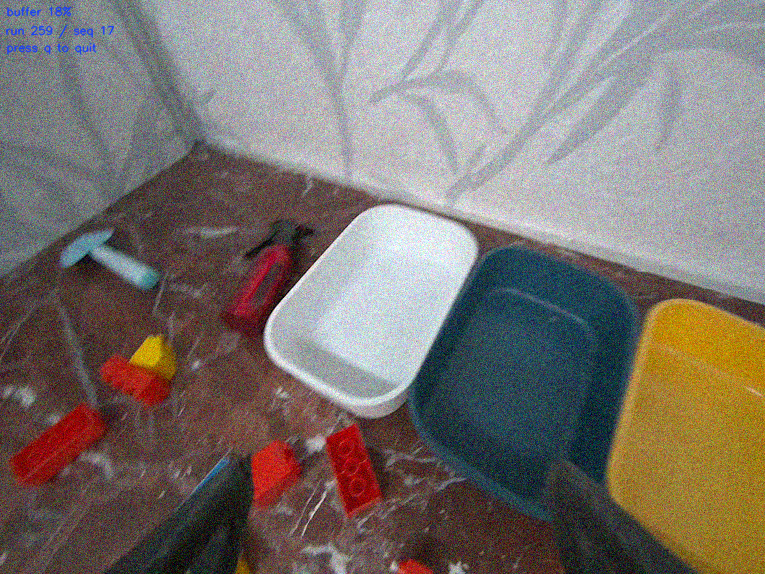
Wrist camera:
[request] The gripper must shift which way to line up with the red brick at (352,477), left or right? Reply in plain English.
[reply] I'm going with left.
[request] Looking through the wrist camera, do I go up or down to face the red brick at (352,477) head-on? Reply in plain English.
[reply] Camera frame says down.
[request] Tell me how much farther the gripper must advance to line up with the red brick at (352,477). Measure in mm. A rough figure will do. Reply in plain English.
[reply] Approximately 124 millimeters.
